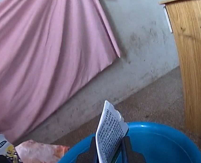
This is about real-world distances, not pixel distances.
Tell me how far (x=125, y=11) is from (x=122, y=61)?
48.3 centimetres

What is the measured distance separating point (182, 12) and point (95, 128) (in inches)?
38.61

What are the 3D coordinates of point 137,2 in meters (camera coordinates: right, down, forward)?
(0.344, -0.809, 1.262)

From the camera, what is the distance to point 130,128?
280 millimetres

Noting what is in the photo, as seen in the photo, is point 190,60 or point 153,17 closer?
point 190,60

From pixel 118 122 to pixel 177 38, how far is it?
0.576 meters

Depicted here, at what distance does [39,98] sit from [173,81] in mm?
1232

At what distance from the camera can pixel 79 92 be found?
1.160 metres

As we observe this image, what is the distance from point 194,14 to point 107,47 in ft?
2.488

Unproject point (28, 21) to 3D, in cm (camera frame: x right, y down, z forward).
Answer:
(-50.3, -44.8, 87.4)

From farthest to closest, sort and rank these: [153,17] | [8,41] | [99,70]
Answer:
[153,17]
[99,70]
[8,41]

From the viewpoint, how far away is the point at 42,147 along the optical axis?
1.042ft

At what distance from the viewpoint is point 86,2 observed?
1002mm

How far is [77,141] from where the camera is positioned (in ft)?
3.350

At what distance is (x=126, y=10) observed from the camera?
1.231m

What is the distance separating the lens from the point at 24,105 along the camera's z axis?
3.061 ft

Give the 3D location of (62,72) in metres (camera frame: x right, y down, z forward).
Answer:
(-0.273, -0.072, 1.018)

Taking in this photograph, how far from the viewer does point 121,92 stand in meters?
1.327

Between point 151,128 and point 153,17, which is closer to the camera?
point 151,128

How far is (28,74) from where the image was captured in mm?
939

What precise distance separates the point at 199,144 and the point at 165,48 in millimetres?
1171

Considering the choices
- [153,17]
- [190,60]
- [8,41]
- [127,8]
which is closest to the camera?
[190,60]

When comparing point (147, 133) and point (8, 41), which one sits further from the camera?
point (8, 41)
